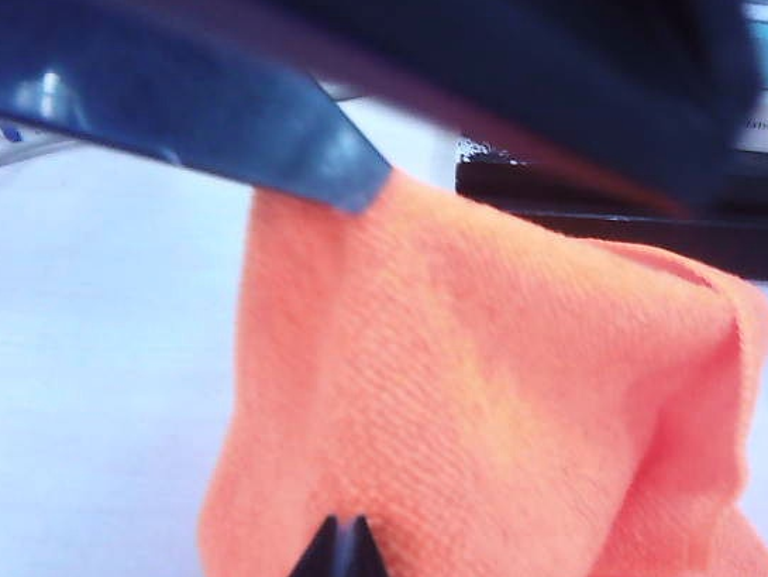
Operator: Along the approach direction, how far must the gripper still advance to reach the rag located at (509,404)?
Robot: The rag located at (509,404): 3.8 centimeters.
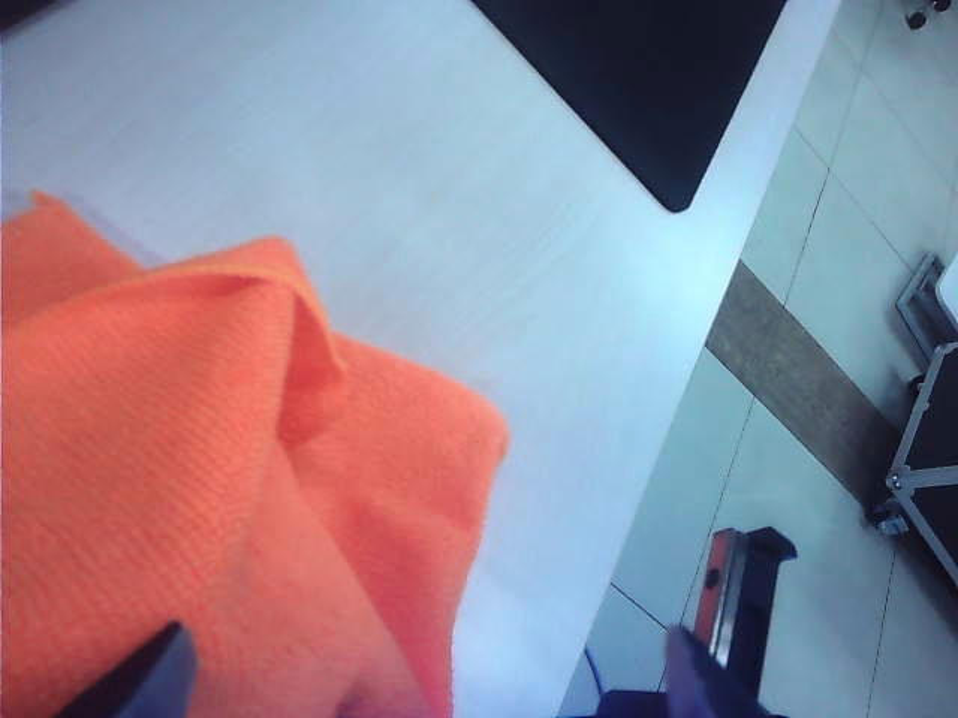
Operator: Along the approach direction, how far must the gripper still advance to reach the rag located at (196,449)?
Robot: The rag located at (196,449): 3.7 centimeters.
